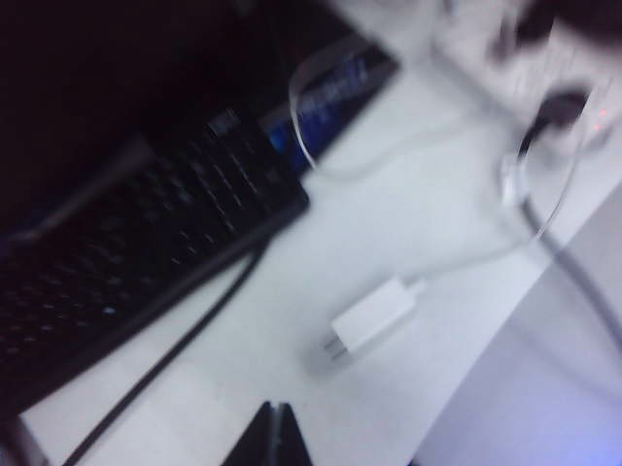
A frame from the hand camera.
- more remote of the surface at (19, 234) and the surface at (259, 216): the surface at (19, 234)
- more remote of the surface at (204, 399) and the surface at (437, 77): the surface at (437, 77)
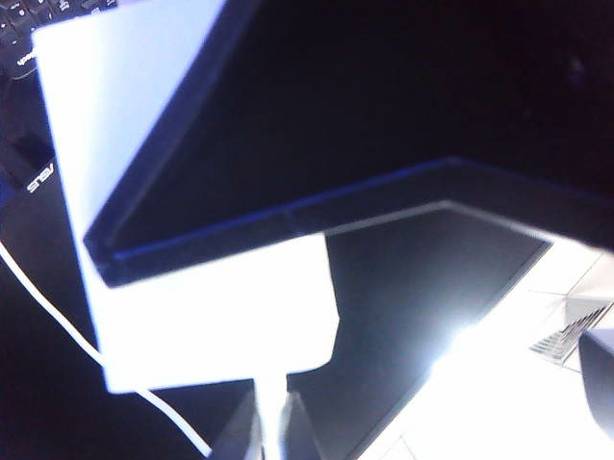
- more remote of the surface at (417, 333) and the plug at (271, 413): the surface at (417, 333)
- more remote of the surface at (506, 438) and the surface at (26, 281): the surface at (506, 438)
